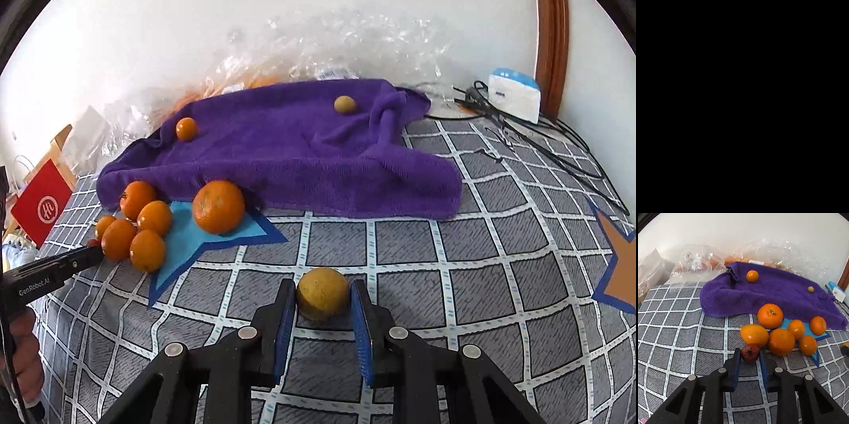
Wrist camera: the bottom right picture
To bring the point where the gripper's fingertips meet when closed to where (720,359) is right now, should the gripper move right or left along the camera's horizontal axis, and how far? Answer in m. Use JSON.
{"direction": "left", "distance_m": 0.039}

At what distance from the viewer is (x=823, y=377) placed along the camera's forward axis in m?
0.102

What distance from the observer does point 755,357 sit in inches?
4.26

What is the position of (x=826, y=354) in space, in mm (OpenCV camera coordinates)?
(162, 67, 135)

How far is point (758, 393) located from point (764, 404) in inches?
0.66

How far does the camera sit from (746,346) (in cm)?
11.4

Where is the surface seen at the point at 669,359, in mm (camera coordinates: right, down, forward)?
(-108, 56, 104)

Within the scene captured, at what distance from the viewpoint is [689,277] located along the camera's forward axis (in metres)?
0.235

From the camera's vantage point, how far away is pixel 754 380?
0.104m

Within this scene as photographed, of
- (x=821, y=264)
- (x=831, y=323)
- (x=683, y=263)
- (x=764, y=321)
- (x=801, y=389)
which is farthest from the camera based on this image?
(x=821, y=264)

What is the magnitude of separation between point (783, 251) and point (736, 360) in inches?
18.28

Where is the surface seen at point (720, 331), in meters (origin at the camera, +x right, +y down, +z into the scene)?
(-0.035, 0.020, 0.151)

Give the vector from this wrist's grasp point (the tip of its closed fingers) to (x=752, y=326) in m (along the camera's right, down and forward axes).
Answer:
(0.004, -0.033, 0.006)

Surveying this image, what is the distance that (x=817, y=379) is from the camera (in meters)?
0.100

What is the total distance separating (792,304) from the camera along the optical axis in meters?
0.165

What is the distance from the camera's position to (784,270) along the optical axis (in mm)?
304

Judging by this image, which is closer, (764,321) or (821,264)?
(764,321)

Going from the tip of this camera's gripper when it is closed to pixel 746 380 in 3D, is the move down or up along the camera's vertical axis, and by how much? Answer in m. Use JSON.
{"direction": "down", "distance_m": 0.030}

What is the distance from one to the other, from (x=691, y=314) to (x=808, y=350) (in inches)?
8.12

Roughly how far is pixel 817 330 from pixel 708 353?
19.7 centimetres

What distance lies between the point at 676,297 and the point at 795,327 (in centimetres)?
25.5

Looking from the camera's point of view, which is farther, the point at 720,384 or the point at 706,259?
the point at 706,259

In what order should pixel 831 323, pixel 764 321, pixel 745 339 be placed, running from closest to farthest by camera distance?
pixel 745 339, pixel 764 321, pixel 831 323

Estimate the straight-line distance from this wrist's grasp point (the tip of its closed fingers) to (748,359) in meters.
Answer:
0.020

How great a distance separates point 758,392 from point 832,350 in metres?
0.181

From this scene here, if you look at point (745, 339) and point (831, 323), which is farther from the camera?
point (831, 323)

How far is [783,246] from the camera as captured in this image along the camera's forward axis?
0.340 meters
